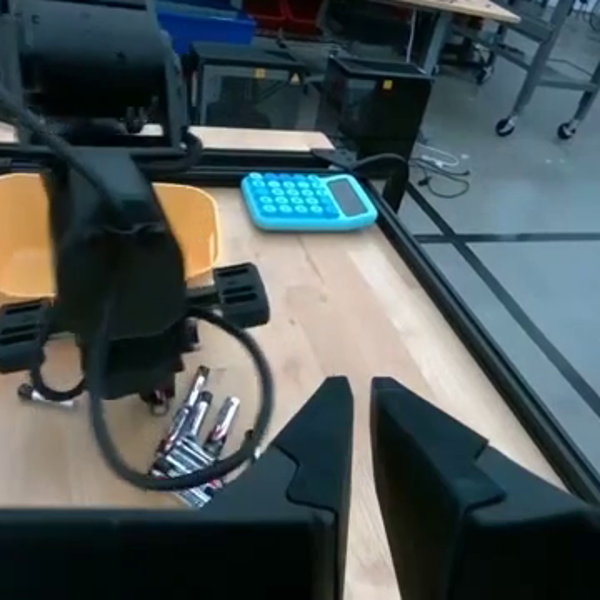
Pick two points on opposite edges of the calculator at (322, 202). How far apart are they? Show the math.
True span ≈ 15.9 cm
Edge pixels: (245, 202), (370, 202)
Apparent span = 370 − 245 = 125 px
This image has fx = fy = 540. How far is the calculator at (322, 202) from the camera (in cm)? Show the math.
Distance = focal length × true span / apparent span = 540 × 15.9 / 125 = 68.7 cm
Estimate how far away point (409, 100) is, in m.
2.53
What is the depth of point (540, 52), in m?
3.28
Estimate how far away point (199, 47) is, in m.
2.25
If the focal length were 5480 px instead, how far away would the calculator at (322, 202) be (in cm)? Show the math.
Distance = focal length × true span / apparent span = 5480 × 15.9 / 125 = 697.1 cm
